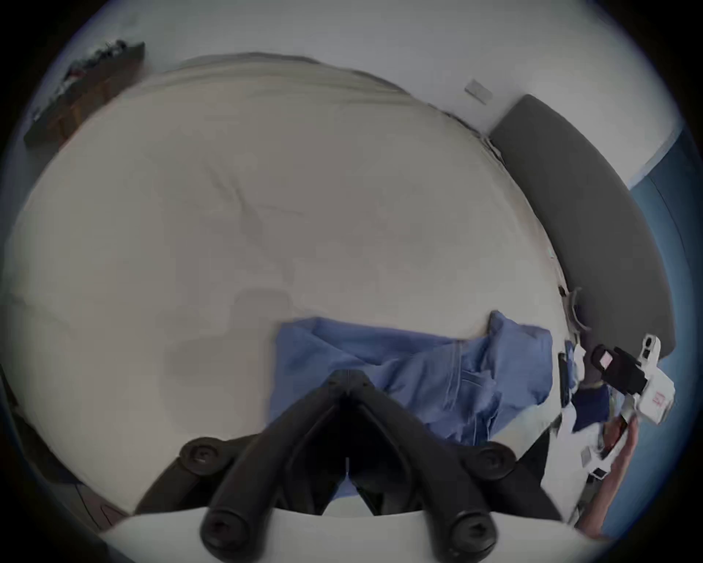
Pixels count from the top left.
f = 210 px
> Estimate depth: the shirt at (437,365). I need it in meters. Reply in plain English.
It's 0.191 m away.
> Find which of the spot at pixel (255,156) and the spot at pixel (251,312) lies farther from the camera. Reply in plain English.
The spot at pixel (255,156) is further away.
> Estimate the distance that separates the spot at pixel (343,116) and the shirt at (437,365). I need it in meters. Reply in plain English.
0.498 m
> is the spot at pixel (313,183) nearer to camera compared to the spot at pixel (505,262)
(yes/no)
yes
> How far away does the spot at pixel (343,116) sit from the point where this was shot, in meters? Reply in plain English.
The camera is 0.369 m from the spot at pixel (343,116).
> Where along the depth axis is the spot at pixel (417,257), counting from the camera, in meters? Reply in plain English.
0.254 m, roughly.
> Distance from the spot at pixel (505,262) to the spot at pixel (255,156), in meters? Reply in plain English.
About 0.477 m.
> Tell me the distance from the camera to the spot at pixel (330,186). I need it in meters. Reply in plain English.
0.254 m or so.
